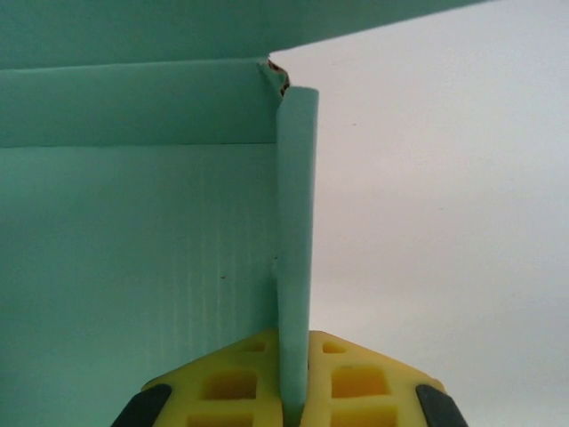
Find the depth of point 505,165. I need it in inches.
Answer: ~10.8 inches
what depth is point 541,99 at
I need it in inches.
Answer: ~11.8 inches
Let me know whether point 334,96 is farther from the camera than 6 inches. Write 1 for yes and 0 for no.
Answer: 1
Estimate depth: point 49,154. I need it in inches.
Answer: ~5.7 inches
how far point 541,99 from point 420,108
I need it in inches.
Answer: ~4.1 inches
